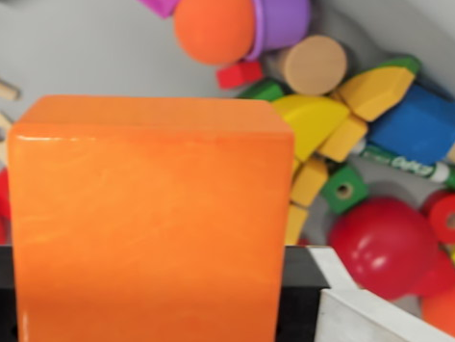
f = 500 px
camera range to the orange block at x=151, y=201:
0.08 m
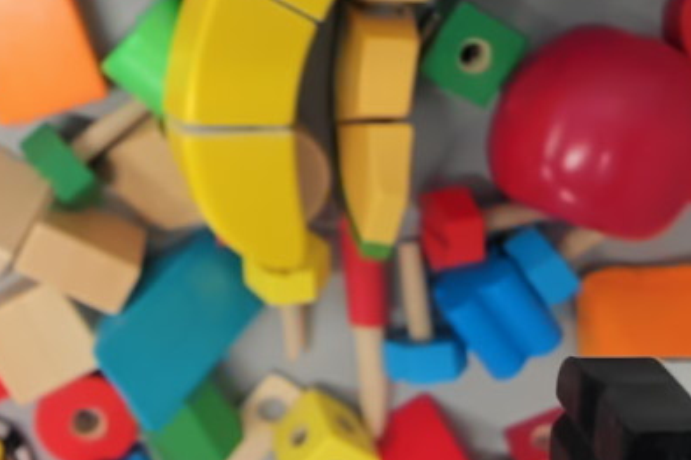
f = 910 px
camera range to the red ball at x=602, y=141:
0.30 m
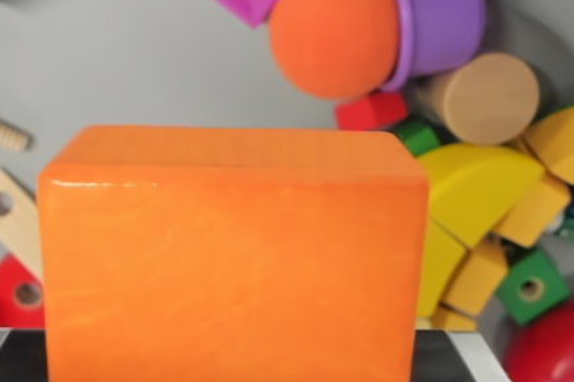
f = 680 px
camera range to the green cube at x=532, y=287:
0.34 m
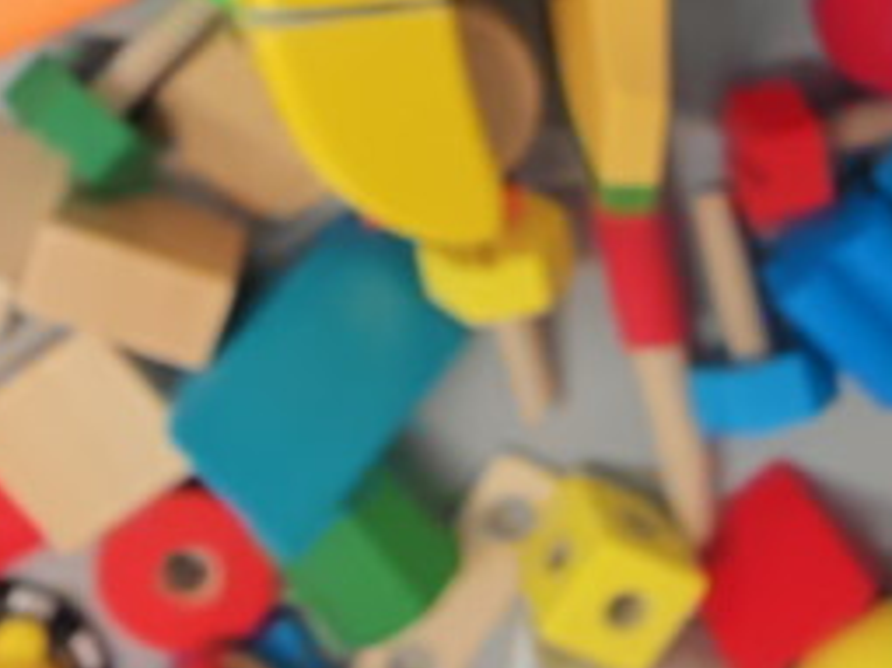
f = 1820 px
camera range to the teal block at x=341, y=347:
0.42 m
